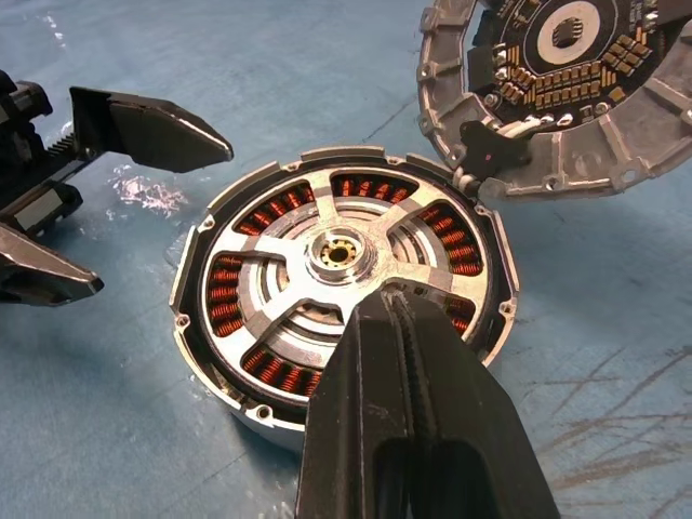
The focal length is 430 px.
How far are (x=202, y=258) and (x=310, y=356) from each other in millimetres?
45

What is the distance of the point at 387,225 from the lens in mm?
125

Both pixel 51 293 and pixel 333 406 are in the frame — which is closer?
pixel 333 406

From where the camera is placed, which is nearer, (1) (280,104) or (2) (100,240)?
(2) (100,240)

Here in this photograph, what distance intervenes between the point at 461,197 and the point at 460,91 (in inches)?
1.38

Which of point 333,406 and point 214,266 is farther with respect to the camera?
point 214,266

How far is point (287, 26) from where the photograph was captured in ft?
0.944

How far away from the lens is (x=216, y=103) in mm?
237

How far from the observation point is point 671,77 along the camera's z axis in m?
0.094

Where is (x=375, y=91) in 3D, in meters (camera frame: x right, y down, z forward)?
(0.019, -0.090, 0.228)

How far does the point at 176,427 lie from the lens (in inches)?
5.05

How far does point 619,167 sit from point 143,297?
15.7 centimetres

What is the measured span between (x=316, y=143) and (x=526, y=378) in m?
0.139

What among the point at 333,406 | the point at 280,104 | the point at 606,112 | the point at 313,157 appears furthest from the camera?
the point at 280,104

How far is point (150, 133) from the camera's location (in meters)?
0.169

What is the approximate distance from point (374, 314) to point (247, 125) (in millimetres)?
168

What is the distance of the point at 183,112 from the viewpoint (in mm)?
165

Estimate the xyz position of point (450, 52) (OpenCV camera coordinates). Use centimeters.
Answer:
(3.6, -6.8, 13.8)

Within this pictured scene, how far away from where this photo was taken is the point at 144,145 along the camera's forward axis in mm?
175

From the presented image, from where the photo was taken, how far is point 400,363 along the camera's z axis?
0.229 ft

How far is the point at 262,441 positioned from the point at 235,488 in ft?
0.045

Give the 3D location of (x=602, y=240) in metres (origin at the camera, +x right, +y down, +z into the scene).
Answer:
(0.097, -0.007, 0.154)

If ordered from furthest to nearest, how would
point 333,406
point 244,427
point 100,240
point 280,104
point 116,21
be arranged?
point 116,21
point 280,104
point 100,240
point 244,427
point 333,406
